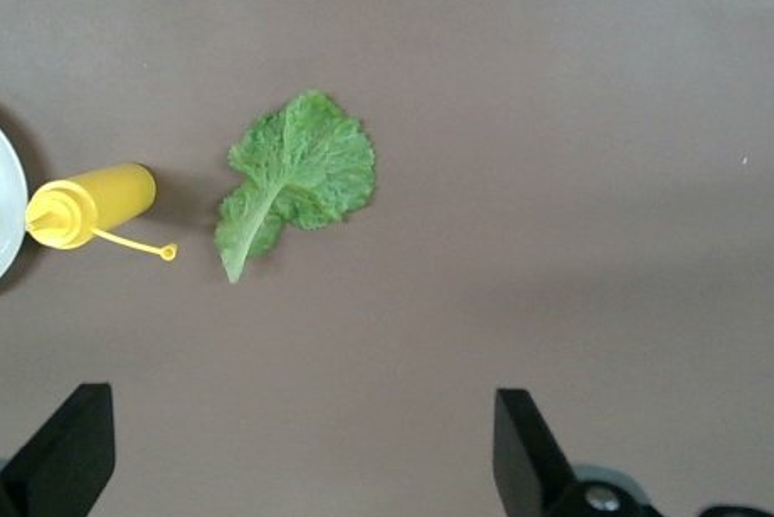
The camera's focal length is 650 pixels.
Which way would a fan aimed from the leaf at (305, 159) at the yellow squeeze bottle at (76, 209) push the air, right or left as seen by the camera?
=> left
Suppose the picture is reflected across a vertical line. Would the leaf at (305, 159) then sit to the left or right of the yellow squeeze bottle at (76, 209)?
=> left
